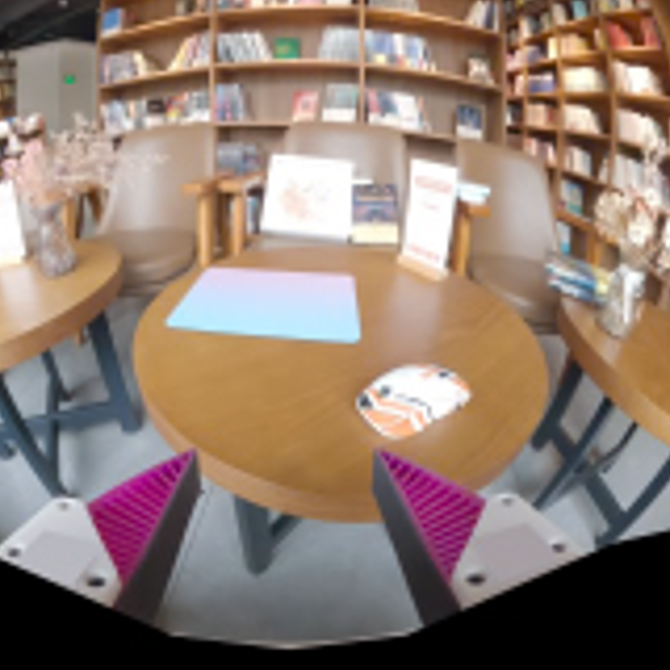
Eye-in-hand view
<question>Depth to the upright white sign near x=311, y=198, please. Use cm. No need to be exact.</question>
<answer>115 cm.</answer>
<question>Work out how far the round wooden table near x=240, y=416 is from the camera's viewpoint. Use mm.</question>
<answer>344 mm.</answer>
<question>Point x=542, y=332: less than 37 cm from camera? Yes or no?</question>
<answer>No.</answer>
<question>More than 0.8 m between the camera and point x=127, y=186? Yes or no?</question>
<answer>Yes.</answer>
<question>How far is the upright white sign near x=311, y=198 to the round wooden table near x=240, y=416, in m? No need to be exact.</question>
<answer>0.97 m.</answer>
